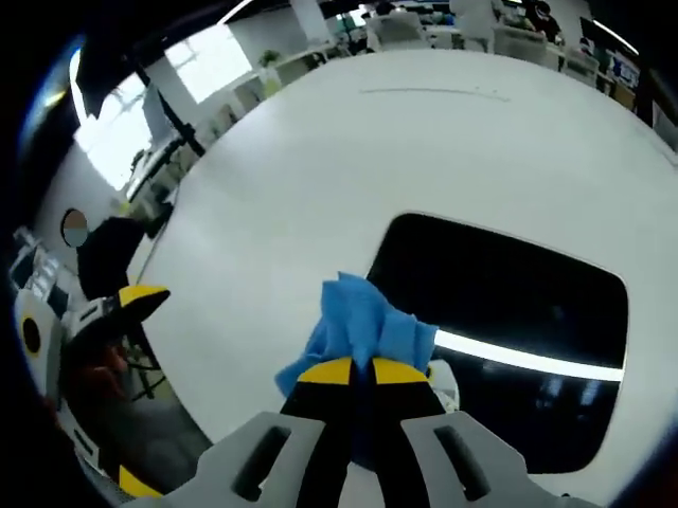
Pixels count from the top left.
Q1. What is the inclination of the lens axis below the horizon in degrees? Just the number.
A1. 53

